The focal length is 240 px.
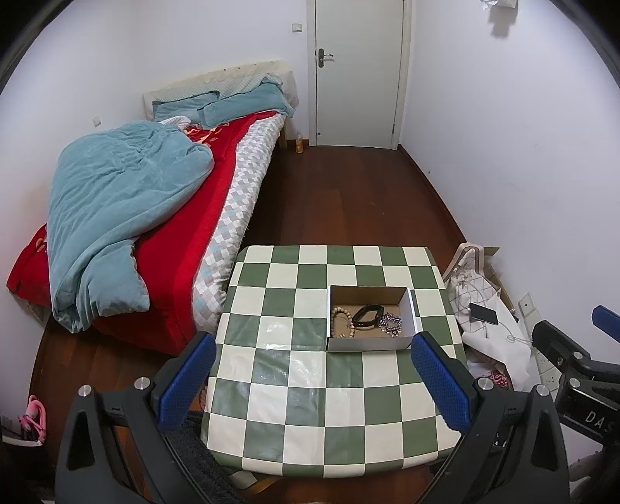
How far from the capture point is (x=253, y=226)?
1.412 meters

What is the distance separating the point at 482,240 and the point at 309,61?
1.986 meters

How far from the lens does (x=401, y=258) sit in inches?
25.17

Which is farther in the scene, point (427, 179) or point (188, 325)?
point (427, 179)

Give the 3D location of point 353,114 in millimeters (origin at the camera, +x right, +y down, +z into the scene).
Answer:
(410, -1448, 1968)

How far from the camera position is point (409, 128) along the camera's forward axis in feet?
6.156

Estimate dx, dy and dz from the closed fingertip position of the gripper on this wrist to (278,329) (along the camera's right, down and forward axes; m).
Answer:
(-0.074, 0.110, 0.377)

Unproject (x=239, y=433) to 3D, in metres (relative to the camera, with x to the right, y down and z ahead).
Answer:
(-0.138, 0.324, 0.353)

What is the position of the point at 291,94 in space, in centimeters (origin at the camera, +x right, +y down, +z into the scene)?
(-18.4, -153.4, 175.7)

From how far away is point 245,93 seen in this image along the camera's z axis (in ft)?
5.306

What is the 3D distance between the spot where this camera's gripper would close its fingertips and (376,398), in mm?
378

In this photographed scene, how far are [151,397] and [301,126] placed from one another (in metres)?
2.454

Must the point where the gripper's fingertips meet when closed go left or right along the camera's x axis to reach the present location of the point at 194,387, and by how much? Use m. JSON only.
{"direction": "left", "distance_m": 0.051}

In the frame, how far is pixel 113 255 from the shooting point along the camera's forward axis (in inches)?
18.55

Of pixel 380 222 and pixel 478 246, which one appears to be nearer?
pixel 478 246

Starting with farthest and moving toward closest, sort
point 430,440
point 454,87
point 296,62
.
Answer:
1. point 296,62
2. point 454,87
3. point 430,440

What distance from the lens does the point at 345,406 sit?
395 millimetres

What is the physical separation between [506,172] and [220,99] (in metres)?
2.163

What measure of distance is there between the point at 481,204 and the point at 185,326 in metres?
1.439

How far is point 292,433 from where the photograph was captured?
1.179 feet

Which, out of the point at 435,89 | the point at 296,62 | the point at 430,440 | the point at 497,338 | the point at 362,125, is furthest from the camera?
the point at 362,125

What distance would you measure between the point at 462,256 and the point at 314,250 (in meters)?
0.643

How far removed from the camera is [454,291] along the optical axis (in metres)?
0.846

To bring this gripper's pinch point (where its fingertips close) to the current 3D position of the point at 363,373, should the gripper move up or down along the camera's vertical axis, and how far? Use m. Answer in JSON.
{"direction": "down", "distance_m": 0.188}

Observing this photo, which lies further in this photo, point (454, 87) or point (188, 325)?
point (454, 87)

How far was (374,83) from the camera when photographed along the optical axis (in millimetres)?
1693

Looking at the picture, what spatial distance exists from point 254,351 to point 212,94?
7.357 ft
